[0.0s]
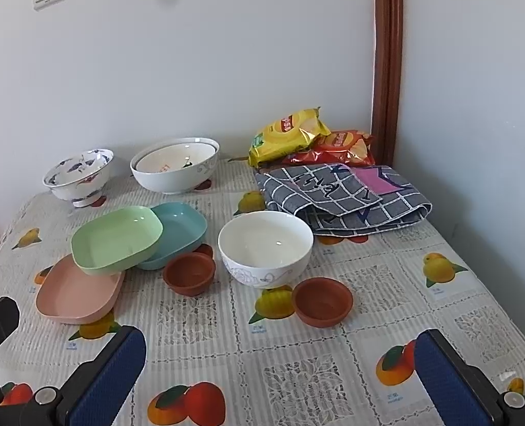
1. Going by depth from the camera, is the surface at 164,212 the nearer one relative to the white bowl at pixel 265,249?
no
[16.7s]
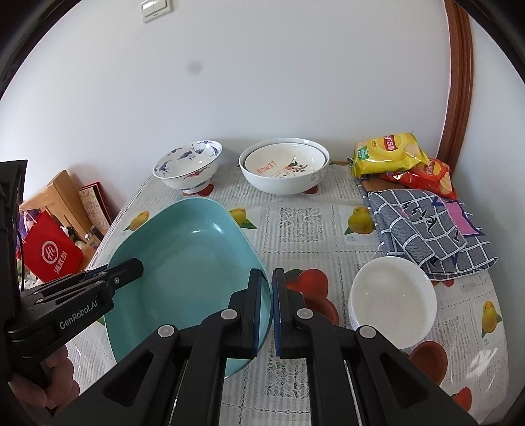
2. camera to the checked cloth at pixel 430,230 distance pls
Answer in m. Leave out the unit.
0.282
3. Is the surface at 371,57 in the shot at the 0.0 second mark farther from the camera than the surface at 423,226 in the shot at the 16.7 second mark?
yes
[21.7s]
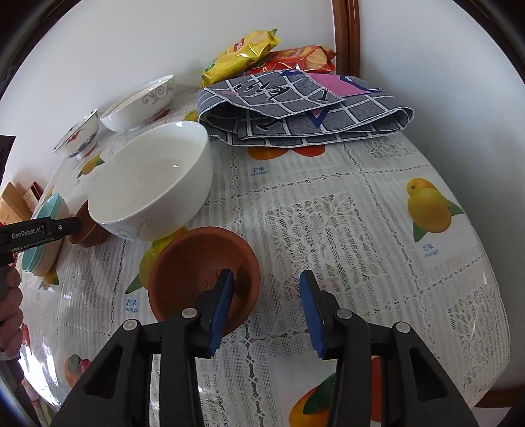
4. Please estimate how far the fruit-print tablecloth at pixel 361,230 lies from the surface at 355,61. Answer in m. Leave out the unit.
0.529
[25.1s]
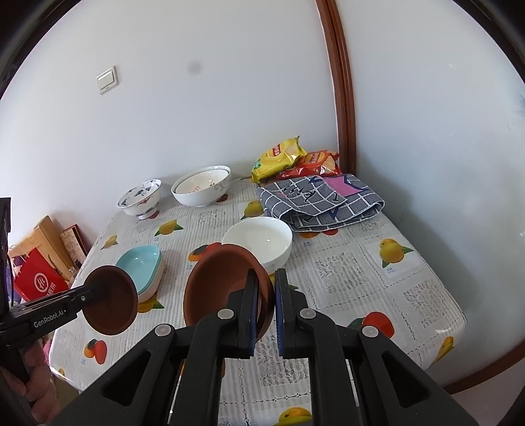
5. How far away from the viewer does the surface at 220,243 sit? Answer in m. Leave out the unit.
0.444
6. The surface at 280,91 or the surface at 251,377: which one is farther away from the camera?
surface at 280,91
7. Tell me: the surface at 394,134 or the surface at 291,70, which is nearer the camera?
surface at 394,134
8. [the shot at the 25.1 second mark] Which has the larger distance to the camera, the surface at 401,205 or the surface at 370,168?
surface at 370,168
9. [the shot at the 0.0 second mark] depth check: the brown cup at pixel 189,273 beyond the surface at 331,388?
yes
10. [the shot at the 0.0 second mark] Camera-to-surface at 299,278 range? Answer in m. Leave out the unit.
0.423
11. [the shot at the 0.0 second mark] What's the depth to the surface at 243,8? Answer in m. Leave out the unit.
0.630
